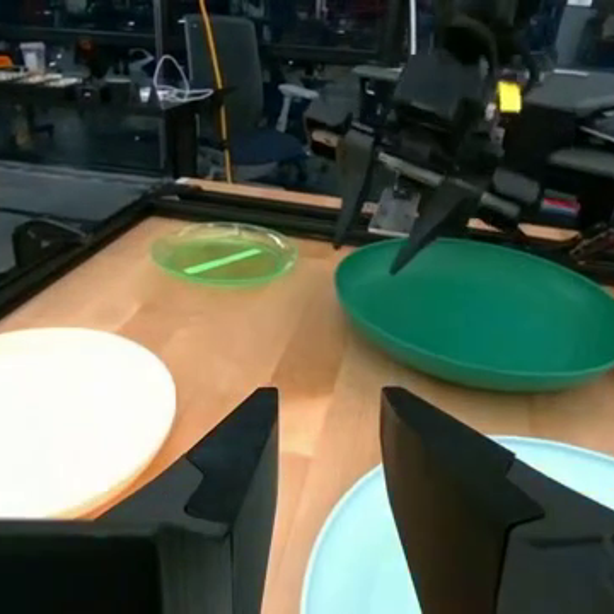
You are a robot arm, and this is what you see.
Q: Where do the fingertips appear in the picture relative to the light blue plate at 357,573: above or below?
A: above
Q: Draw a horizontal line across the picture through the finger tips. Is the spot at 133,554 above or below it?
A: below
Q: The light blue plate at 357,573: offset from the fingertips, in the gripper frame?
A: right by 2.8 cm, down by 15.2 cm and forward by 10.8 cm
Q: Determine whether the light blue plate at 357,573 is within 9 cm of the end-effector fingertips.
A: nope
